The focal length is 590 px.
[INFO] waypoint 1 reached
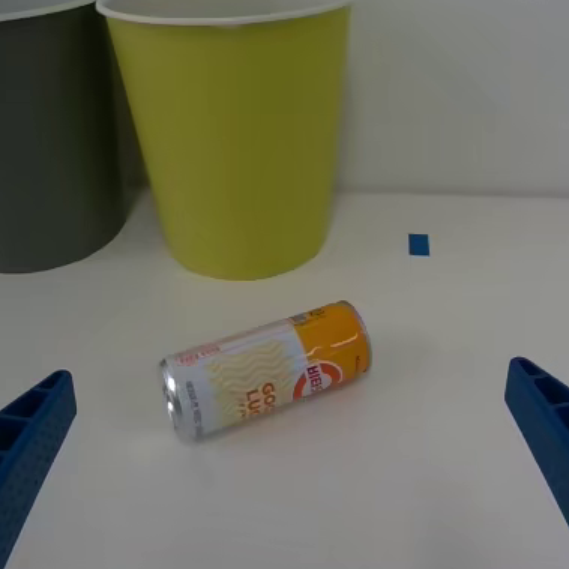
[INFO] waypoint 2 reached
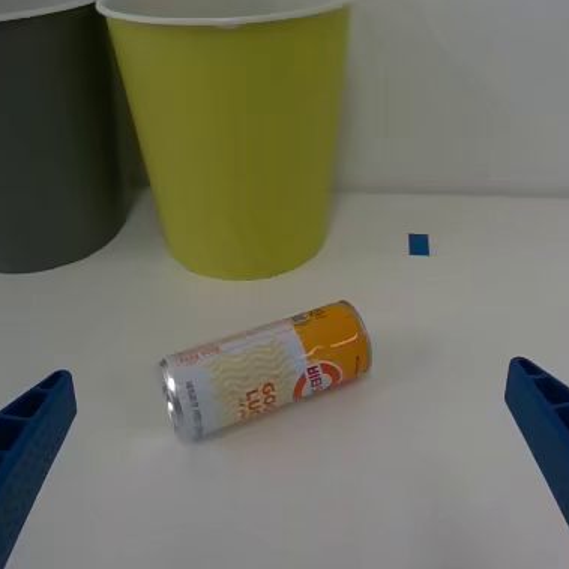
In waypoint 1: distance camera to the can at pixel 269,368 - 36.7 cm
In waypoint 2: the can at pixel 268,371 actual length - 13.5 cm
